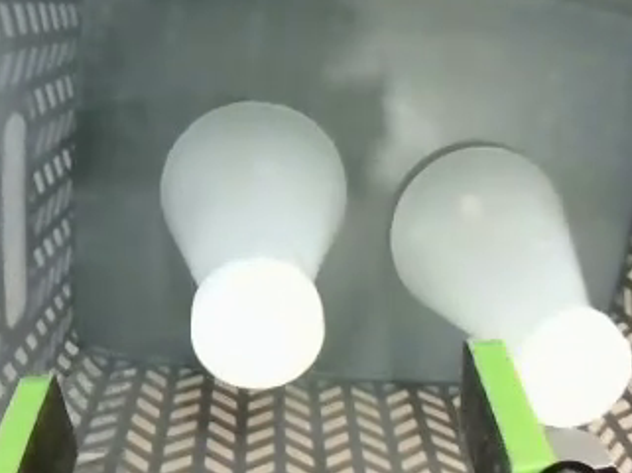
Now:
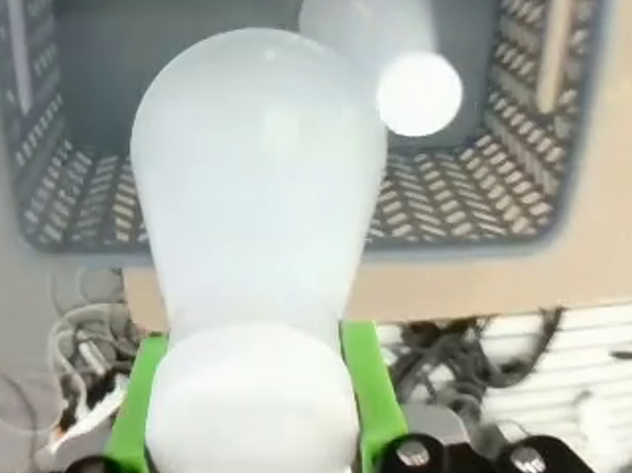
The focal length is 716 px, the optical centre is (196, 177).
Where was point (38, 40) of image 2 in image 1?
[47, 215]
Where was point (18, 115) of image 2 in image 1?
[0, 329]
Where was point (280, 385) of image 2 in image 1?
out of view
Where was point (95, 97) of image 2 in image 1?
[114, 291]
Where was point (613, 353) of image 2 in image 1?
out of view
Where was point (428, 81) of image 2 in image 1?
[587, 352]
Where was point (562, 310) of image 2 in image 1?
out of view
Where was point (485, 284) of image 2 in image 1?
out of view
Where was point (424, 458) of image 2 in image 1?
on the gripper
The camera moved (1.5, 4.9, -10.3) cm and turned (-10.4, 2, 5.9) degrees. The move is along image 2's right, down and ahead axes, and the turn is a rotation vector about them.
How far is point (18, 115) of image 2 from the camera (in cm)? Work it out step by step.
In image 1: (0, 329)
Lens distortion: too large to triangulate
Depth ≈ 36.8 cm
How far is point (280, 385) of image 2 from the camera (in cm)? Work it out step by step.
In image 1: out of view, so can't triangulate
Depth ≈ 11.2 cm
